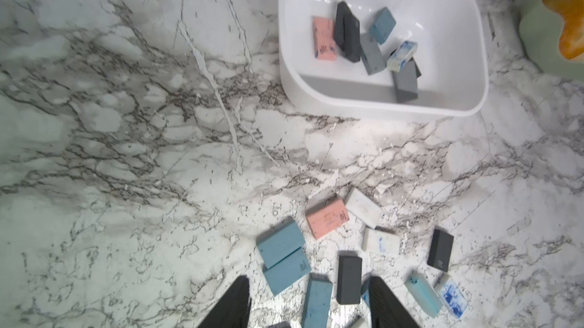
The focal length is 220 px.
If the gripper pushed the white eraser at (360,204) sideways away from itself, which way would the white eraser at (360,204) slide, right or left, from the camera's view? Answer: Right.
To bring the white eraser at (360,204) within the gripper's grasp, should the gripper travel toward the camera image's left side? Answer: No.
